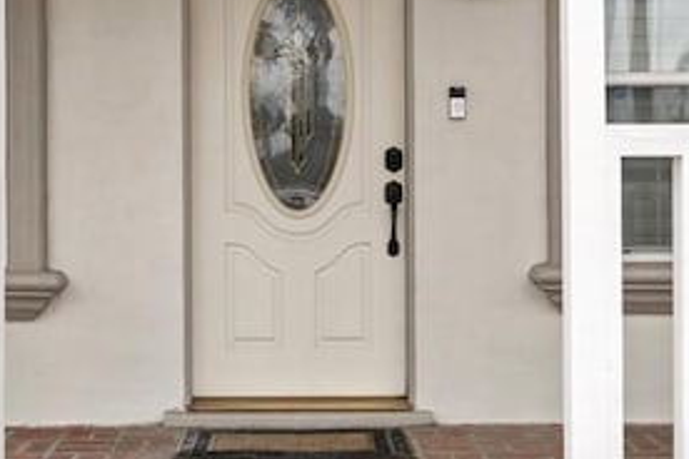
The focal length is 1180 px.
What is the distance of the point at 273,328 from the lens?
4.76 m

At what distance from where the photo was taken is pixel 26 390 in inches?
183

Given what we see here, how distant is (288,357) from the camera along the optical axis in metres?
4.76

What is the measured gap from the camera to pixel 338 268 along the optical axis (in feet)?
15.6

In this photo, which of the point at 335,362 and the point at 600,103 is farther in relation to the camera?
the point at 335,362

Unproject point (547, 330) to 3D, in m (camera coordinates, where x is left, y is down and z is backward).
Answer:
(-0.80, 0.40, -4.72)

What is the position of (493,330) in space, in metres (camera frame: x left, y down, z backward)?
(-0.59, 0.40, -4.71)

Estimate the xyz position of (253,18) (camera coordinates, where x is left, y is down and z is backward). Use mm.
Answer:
(366, -844, -4679)

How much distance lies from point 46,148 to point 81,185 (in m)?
0.20

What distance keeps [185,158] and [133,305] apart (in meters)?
0.62

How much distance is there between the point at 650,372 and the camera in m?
4.75

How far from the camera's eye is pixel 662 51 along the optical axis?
4662 millimetres

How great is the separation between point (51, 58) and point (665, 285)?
2.56 m

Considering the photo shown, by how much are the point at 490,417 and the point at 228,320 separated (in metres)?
1.11

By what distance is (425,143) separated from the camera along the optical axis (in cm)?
465

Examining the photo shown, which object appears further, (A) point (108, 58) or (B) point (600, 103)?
(A) point (108, 58)

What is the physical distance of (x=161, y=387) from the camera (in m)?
4.65

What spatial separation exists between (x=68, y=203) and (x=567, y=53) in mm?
2330

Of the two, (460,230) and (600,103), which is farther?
(460,230)

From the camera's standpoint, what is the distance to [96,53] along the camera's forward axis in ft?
15.0

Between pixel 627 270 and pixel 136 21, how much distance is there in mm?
2155
